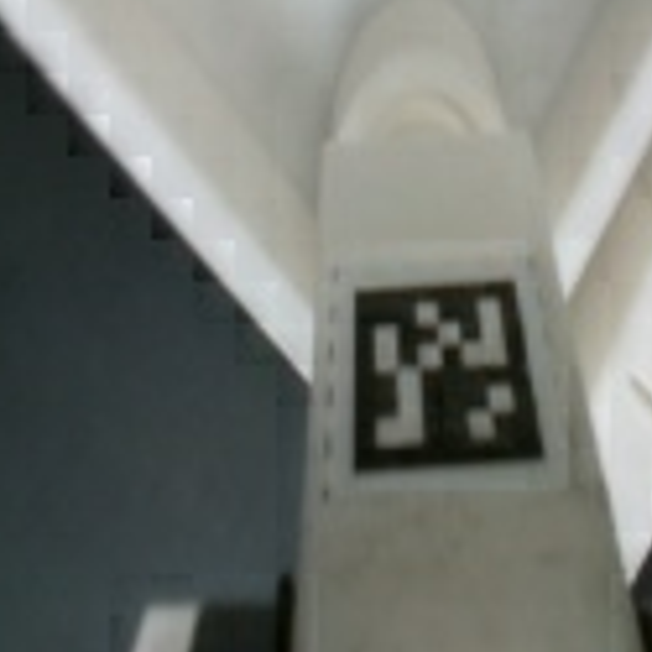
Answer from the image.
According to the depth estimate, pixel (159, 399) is 18.2 centimeters from the camera.
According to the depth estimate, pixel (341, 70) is 15.9 centimeters from the camera.
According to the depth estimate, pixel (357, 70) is 15.0 centimeters from the camera.
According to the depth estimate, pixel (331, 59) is 16.0 centimeters from the camera.
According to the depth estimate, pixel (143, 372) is 18.1 centimeters from the camera.
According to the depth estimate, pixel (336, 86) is 16.1 centimeters from the camera.
